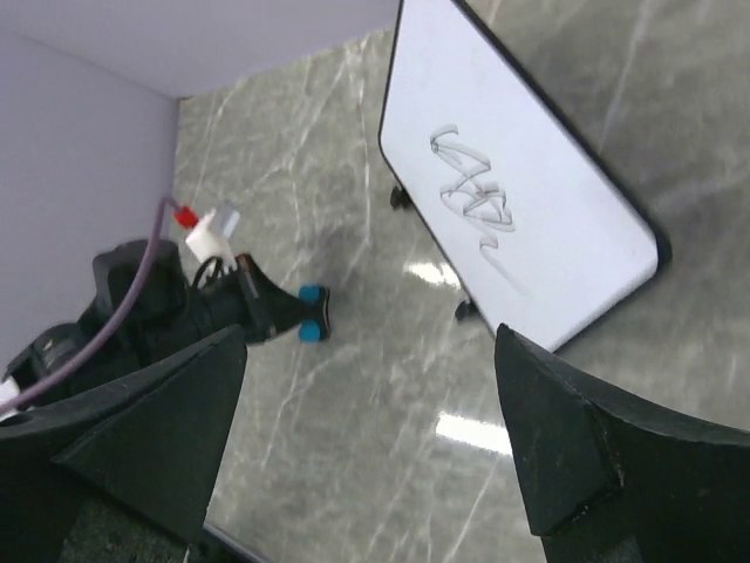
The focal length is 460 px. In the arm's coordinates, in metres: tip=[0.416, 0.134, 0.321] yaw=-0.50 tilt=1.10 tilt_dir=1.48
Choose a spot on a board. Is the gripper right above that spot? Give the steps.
Board: pixel (547, 243)
Where the gripper would land: (571, 327)
Gap right in the picture ≈ -0.007 m
Gap up in the picture ≈ 0.057 m
Picture right, in the arm's axes = (cos(yaw), sin(yaw)) = (cos(-0.50), sin(-0.50)) = (0.878, -0.479)
Picture up, in the arm's axes = (-sin(yaw), cos(yaw)) = (0.479, 0.878)
Move = gap right × picture right + gap up × picture up = -0.007 × (0.878, -0.479) + 0.057 × (0.479, 0.878) = (0.021, 0.053) m
New position = tip + move = (0.416, 0.134) + (0.021, 0.053) = (0.437, 0.187) m
Length of the move = √(0.021² + 0.053²) = 0.057 m
Lined up (within 0.02 m)? 0.057 ≥ 0.02, so no
